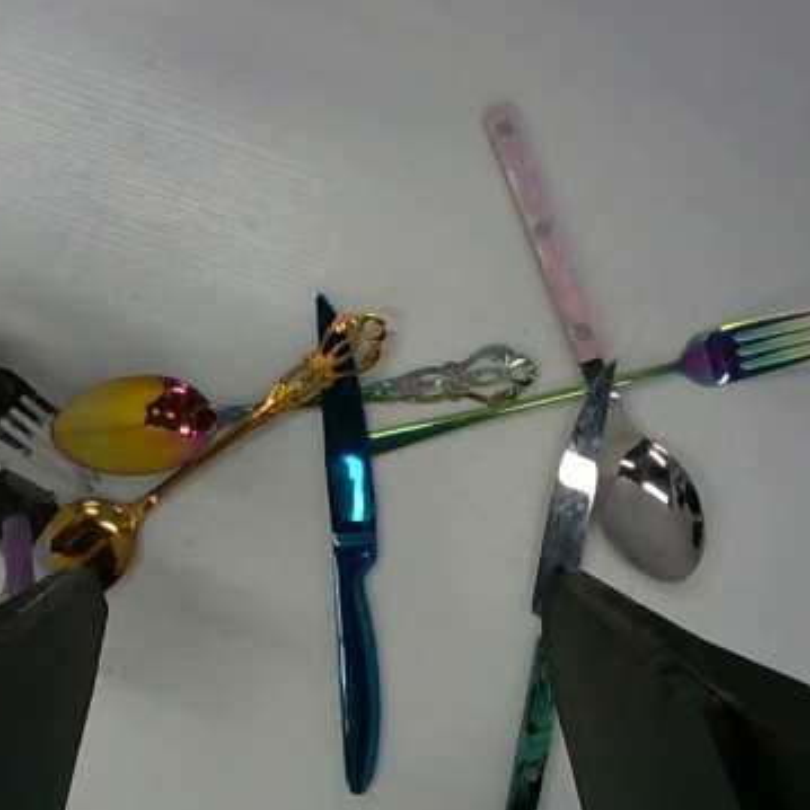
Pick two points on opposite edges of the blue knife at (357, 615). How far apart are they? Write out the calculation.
Physical span ≈ 17.6 cm
Edge pixels: (342, 378), (369, 783)
Span in the image = √((369 − 342)² + (783 − 378)²) = 406 px
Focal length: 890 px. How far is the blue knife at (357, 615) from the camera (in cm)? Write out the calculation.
Depth = focal length × physical span ÷ span in the image = 890 × 17.6 ÷ 406 = 38.6 cm
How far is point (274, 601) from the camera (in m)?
0.390
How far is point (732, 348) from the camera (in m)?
0.371
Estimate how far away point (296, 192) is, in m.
0.386
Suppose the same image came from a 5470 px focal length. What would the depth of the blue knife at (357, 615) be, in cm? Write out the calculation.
Depth = focal length × physical span ÷ span in the image = 5470 × 17.6 ÷ 406 = 237.1 cm
